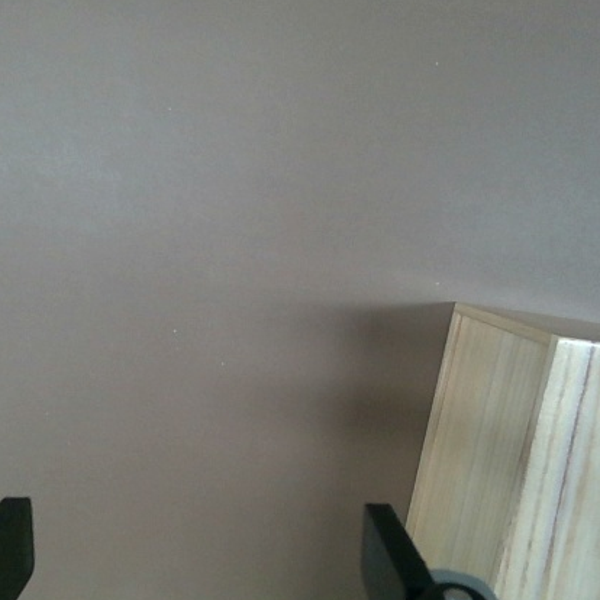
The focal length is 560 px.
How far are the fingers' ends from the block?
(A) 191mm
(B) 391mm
B

